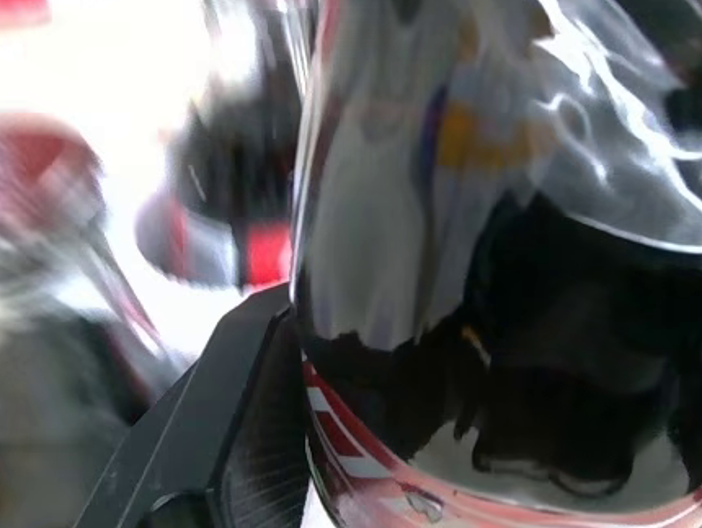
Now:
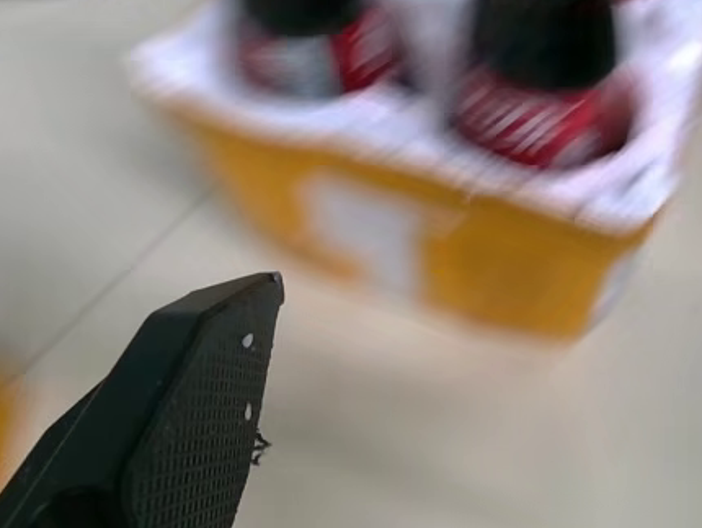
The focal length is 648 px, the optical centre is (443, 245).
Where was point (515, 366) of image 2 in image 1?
out of view
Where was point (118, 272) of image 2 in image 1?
out of view
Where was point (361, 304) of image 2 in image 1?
out of view
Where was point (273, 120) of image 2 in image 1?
out of view
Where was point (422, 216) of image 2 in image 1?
out of view
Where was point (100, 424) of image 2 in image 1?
on the gripper
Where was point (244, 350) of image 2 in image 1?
on the gripper
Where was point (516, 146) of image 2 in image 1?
out of view
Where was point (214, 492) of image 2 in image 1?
on the gripper
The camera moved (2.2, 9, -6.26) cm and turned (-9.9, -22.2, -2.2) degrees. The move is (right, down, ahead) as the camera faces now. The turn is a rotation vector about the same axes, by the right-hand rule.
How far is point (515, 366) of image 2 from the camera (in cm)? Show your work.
Match in image 1: out of view, so can't triangulate
Depth ≈ 25.7 cm
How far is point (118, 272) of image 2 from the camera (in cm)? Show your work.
Match in image 1: out of view, so can't triangulate
Depth ≈ 29.8 cm
